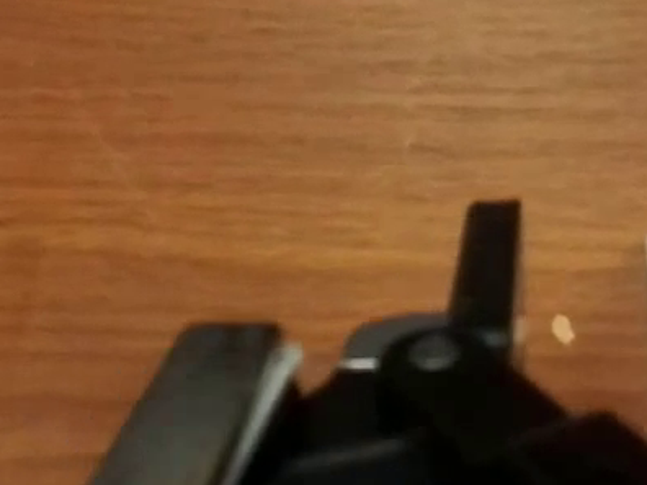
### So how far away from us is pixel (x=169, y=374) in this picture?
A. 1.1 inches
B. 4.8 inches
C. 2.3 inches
B

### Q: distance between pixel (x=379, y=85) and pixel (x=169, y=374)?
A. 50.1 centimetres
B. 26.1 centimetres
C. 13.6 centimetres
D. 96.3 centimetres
C

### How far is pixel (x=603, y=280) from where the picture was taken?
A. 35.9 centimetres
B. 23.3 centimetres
B

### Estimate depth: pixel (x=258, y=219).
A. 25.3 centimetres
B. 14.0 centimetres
A

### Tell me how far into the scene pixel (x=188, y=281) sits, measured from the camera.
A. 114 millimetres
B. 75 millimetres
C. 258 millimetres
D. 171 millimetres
C

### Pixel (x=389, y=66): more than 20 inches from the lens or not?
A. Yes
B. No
B

